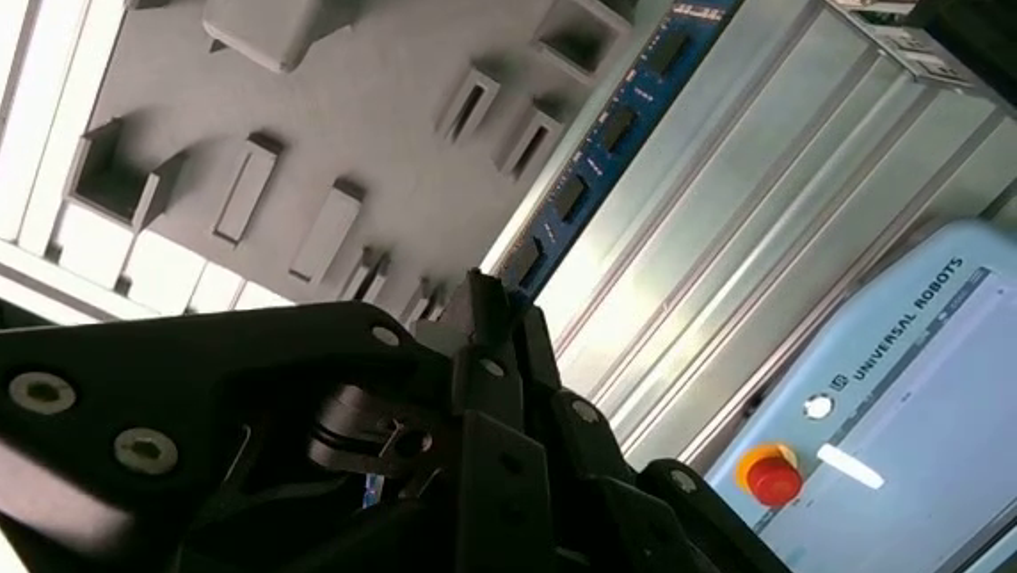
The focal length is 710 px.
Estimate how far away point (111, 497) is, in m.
0.066
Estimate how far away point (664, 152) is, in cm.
36.6
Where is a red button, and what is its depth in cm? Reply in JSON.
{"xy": [774, 479], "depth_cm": 40.7}
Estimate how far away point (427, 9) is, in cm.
32.5
